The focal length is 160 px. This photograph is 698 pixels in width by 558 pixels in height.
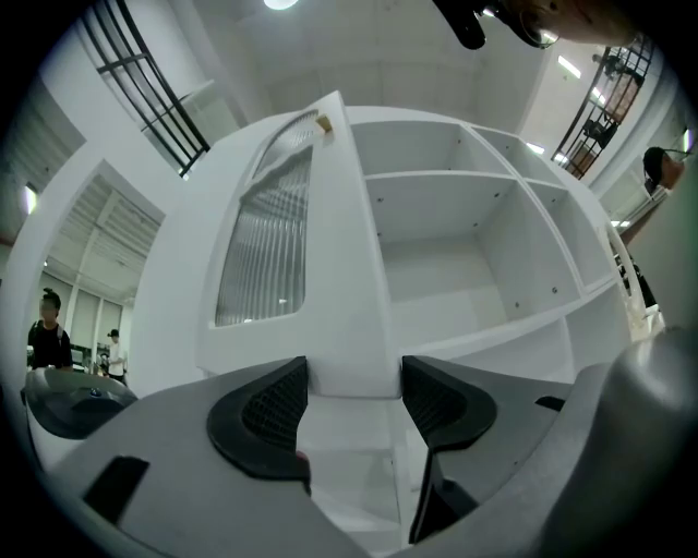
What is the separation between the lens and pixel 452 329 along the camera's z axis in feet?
1.28

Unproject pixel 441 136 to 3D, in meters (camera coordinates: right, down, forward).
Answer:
(0.308, -0.492, 0.426)

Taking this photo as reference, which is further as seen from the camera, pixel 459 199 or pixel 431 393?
pixel 459 199

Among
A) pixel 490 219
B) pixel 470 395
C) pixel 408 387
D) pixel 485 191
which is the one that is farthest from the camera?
pixel 490 219

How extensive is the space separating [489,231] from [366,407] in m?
0.60

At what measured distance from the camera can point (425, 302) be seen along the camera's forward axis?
42.8 cm

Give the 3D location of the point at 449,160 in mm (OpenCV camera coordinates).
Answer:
(378, -456, 504)

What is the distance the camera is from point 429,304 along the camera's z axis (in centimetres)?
42.5

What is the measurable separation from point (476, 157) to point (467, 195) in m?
0.21

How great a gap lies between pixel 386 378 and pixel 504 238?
514 millimetres

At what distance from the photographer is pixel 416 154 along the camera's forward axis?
49.7 cm

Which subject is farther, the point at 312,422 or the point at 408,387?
the point at 312,422

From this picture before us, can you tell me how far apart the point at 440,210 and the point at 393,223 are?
128 mm

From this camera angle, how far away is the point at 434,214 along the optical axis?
392 millimetres

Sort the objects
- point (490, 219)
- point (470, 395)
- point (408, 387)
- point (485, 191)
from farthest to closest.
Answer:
point (490, 219) > point (485, 191) > point (408, 387) > point (470, 395)

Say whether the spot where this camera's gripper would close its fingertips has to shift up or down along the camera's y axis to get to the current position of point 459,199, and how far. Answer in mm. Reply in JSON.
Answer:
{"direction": "up", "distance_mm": 246}

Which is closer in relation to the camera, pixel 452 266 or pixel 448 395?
pixel 448 395

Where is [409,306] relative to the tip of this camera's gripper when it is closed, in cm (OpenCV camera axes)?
(14.7, 2.5, 32.0)

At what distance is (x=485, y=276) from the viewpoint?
426mm

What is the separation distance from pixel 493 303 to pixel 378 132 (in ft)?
2.10

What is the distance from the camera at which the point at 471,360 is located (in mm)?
351

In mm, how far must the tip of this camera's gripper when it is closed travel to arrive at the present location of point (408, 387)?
39

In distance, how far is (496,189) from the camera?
299 mm

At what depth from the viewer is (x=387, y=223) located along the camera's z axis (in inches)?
16.42

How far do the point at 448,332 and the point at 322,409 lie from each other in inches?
15.06

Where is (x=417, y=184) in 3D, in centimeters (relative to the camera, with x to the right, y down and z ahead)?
(13.4, -19.4, 30.3)

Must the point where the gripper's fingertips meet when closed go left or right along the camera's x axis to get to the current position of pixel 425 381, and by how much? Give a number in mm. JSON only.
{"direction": "right", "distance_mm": 27}
